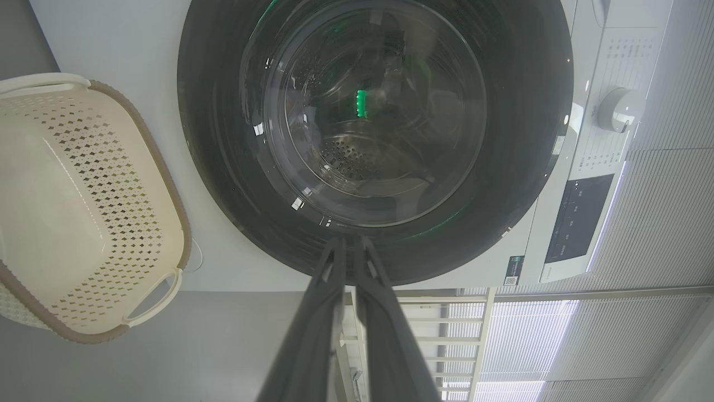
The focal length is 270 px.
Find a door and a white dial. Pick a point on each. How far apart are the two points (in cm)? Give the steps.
Door: pixel (519, 112), depth ≈ 34.9 cm
White dial: pixel (619, 109), depth ≈ 37.6 cm
Offset in the image plane ≈ 16.9 cm
Depth offset = 37.6 - 34.9 = 2.7 cm
Straight-line distance = sqrt(offset in the image plane^2 + depth offset^2) = sqrt(16.9^2 + 2.7^2) = 17.1 cm
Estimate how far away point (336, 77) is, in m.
0.402
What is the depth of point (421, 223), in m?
0.434
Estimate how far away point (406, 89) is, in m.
0.392
